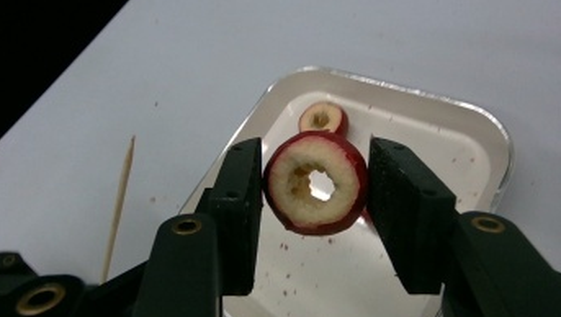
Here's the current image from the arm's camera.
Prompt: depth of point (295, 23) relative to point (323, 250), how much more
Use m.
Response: roughly 0.106 metres

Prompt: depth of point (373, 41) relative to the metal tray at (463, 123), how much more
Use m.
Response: roughly 0.066 metres

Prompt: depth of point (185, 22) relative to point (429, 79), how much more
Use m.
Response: roughly 0.166 metres

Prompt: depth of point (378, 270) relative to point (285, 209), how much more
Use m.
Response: roughly 0.088 metres

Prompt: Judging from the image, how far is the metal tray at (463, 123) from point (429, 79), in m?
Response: roughly 0.044 metres

